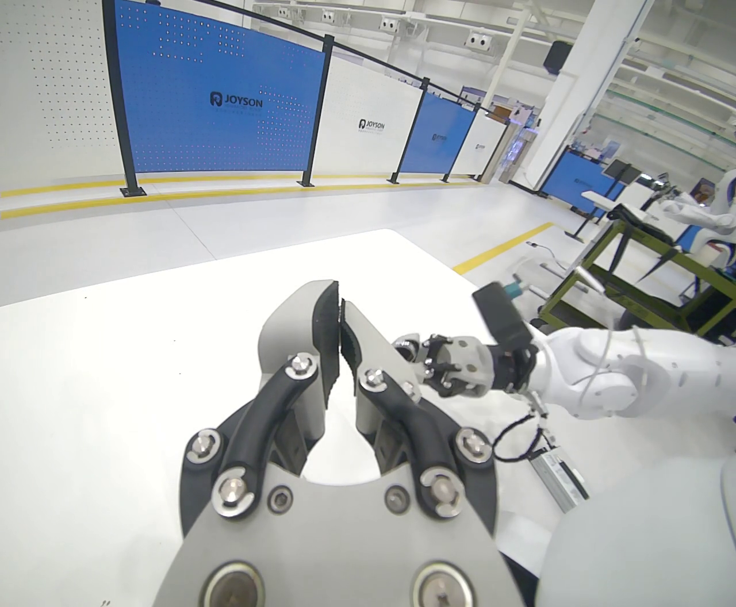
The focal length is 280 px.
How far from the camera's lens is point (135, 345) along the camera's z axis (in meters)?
0.367

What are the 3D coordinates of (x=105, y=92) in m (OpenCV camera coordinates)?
(-1.316, -1.161, 1.343)

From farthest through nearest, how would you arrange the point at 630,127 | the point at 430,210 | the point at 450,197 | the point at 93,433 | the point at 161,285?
the point at 630,127, the point at 450,197, the point at 430,210, the point at 161,285, the point at 93,433

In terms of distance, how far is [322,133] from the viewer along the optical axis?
2448 millimetres

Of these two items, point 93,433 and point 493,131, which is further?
point 493,131

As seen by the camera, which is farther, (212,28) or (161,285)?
(212,28)

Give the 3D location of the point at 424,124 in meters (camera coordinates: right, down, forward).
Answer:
(0.923, -2.220, 3.268)

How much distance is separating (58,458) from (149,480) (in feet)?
0.314

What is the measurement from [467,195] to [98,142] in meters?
4.129

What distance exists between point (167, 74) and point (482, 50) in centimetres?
731.2

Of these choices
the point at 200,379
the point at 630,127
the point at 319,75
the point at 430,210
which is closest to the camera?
the point at 200,379

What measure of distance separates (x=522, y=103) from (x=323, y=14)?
4.897 meters

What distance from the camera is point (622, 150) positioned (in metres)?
5.221

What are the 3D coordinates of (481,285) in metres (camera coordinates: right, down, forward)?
(1.060, -0.172, 2.178)

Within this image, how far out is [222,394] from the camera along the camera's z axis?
35.4 cm

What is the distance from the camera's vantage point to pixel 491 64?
18.784 ft

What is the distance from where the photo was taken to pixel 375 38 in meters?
6.136

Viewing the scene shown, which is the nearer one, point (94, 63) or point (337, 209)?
point (94, 63)

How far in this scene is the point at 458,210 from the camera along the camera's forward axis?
3366mm

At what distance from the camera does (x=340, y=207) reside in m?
2.419

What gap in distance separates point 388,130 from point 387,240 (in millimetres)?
2783

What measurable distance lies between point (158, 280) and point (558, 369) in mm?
599

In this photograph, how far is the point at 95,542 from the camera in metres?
0.217
